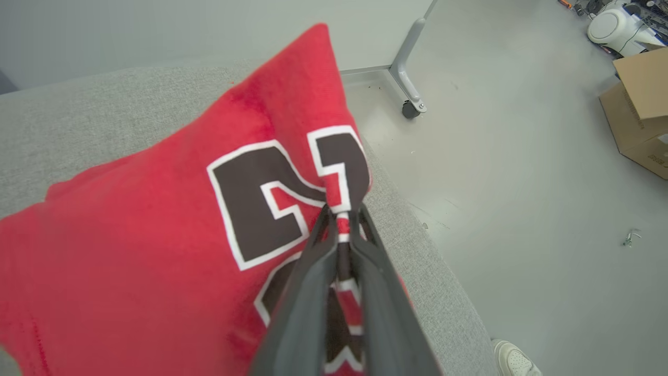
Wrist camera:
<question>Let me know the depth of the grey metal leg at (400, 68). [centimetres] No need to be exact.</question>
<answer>Maybe 83cm.</answer>
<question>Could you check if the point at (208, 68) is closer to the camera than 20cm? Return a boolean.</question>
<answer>False</answer>
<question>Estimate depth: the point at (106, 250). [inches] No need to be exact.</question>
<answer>It's 5in away.</answer>
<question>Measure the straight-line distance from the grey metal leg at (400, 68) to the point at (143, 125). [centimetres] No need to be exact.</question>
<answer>Estimated: 78cm.</answer>
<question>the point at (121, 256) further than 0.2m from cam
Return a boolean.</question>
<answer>False</answer>
